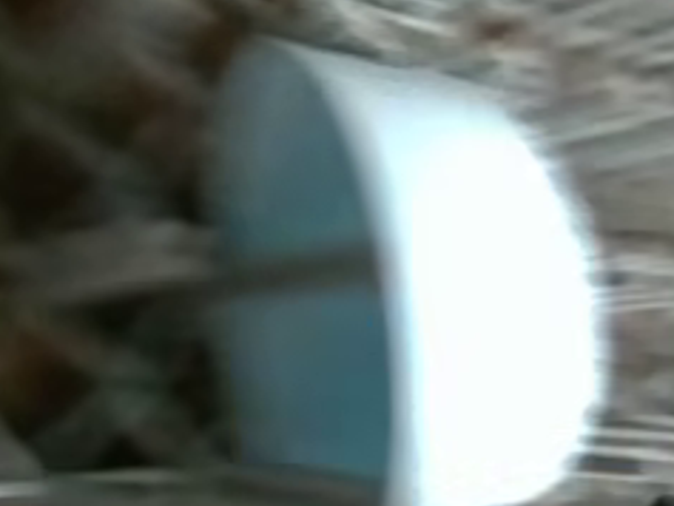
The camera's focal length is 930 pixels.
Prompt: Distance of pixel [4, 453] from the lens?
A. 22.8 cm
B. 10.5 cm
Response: A. 22.8 cm

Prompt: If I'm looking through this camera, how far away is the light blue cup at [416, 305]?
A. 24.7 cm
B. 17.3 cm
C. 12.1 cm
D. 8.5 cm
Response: B. 17.3 cm

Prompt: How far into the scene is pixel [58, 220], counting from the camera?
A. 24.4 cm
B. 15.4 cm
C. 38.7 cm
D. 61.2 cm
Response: A. 24.4 cm

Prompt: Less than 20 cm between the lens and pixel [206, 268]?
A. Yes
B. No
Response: B. No

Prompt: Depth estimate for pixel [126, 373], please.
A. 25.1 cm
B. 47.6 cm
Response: A. 25.1 cm

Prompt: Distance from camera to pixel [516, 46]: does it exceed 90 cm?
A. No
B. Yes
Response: A. No

